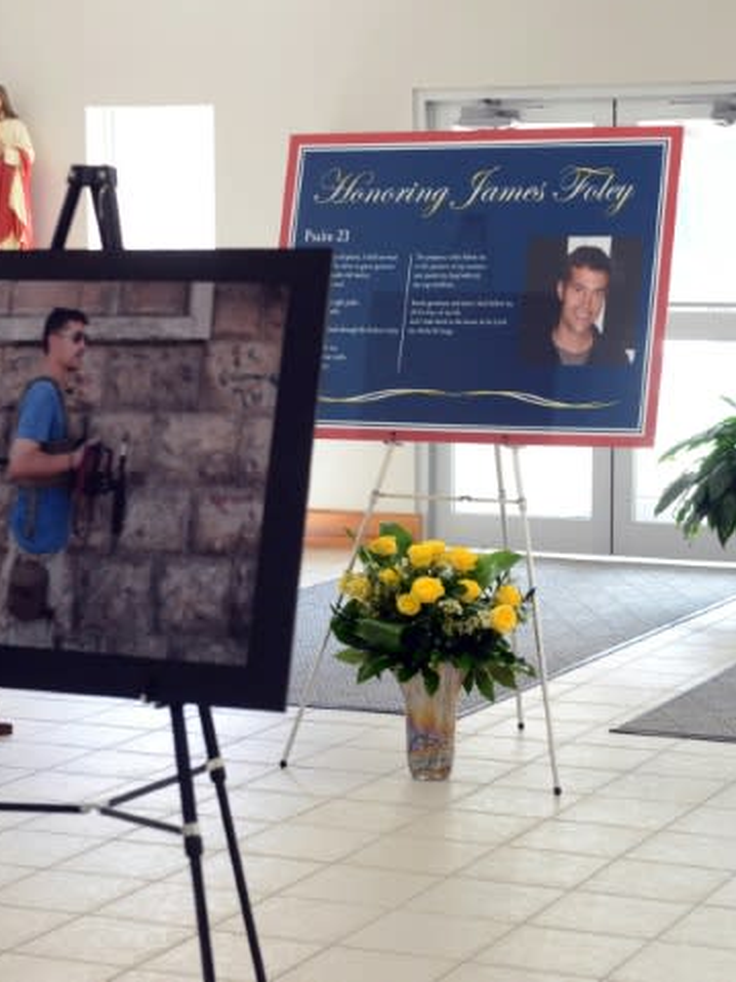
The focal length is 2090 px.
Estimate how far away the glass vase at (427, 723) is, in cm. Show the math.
Edge pixels: (443, 664), (443, 781)
True size ≈ 30.5 cm
Apparent size = 781 - 664 = 117 px
Depth = focal length × true size / apparent size = 2090 × 30.5 / 117 = 544.8 cm
